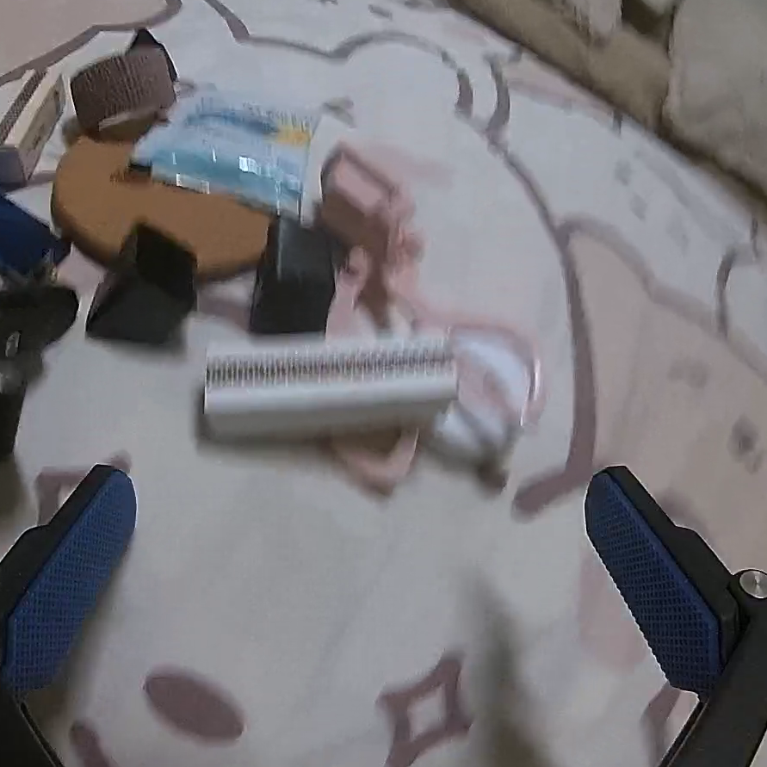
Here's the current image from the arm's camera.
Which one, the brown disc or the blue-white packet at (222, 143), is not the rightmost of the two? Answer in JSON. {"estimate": "the brown disc"}
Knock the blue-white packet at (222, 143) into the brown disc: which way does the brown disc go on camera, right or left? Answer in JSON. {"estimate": "left"}
